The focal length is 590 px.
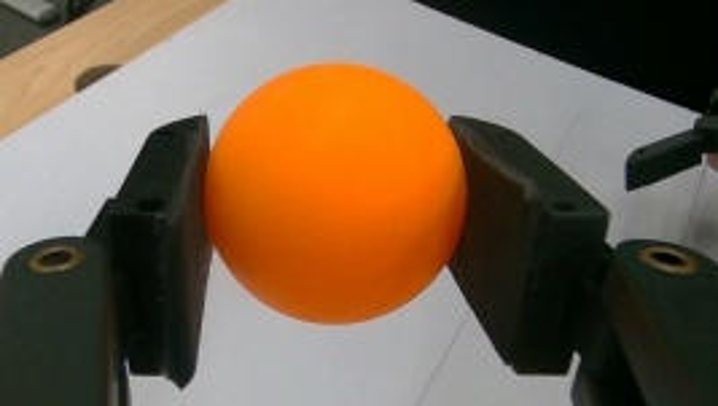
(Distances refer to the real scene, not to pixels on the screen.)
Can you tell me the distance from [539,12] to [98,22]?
32.99 inches

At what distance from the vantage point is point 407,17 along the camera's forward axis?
546 mm

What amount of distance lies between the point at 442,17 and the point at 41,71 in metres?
0.354

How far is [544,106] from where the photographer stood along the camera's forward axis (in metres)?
0.481

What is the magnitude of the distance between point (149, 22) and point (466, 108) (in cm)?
28.9

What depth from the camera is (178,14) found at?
52.8 cm

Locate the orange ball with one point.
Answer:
[334,211]

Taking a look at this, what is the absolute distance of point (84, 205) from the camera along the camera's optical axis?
326 millimetres

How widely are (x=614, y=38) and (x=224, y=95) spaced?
81.6 cm

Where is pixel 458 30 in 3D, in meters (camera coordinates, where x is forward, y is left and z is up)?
(0.543, -0.088, 0.155)

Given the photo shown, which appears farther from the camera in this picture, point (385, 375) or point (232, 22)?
point (232, 22)

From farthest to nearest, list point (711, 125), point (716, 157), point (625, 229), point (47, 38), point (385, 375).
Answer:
point (47, 38) → point (625, 229) → point (716, 157) → point (711, 125) → point (385, 375)

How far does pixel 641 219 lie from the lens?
0.407 metres

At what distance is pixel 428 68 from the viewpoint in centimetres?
49.3

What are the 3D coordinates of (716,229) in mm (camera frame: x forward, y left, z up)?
(414, -235, -18)

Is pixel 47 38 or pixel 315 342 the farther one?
pixel 47 38

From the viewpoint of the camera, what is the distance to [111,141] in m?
0.367

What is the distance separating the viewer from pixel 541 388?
0.306 metres
